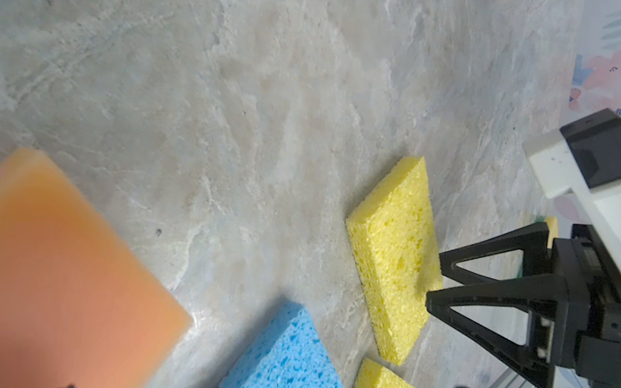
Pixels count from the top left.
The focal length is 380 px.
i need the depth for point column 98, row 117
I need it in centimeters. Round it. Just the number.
12
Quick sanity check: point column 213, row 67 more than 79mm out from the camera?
Yes.
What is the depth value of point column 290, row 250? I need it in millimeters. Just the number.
204
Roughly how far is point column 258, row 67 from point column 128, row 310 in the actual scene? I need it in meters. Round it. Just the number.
0.11
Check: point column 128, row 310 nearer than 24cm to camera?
Yes.
